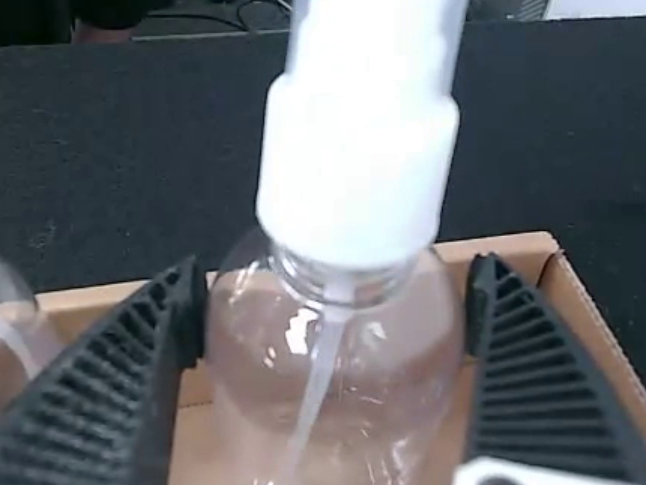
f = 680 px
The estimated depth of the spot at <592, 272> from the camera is 0.216 metres.
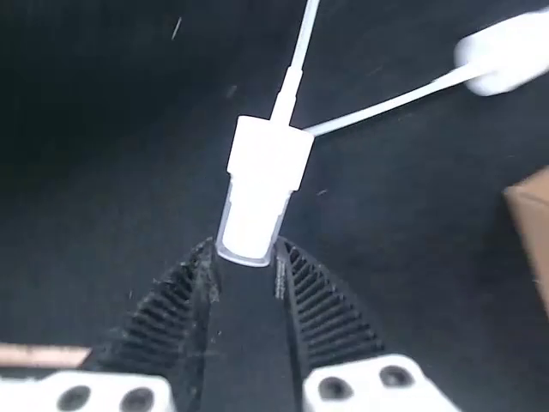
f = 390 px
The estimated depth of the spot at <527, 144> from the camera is 0.163 metres.
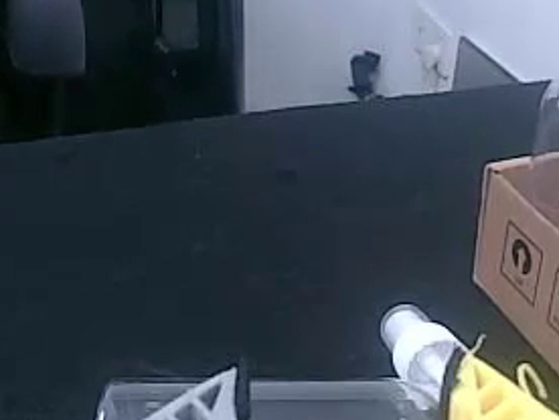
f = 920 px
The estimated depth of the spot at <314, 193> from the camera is 0.415 metres.
